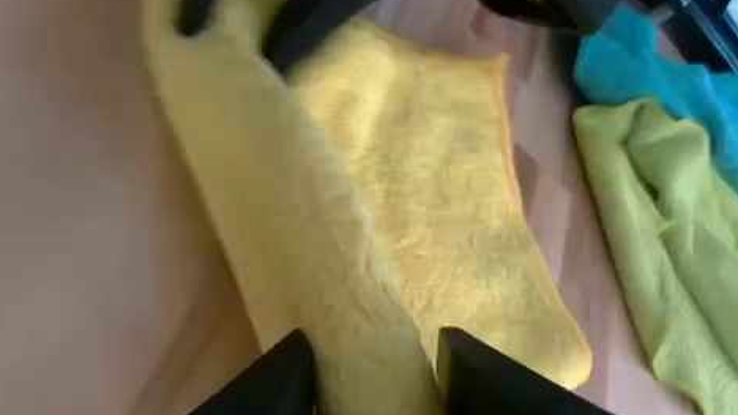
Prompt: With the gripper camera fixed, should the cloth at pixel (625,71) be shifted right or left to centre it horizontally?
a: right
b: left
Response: b

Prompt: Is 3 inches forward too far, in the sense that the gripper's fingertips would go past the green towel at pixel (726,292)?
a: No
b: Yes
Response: a

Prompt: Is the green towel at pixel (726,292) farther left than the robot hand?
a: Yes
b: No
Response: b

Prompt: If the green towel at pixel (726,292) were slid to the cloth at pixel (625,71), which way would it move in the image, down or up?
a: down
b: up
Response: b

